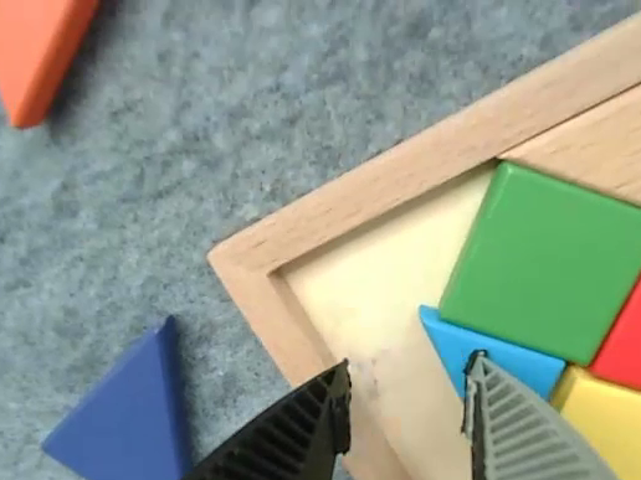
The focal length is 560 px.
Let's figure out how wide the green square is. I'd put it at 35 mm.
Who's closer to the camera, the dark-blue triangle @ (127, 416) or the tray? The tray is closest.
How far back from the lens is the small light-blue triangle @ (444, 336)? Roughly 123 mm.
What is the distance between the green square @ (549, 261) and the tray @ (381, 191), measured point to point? Roughly 36 mm in a straight line.
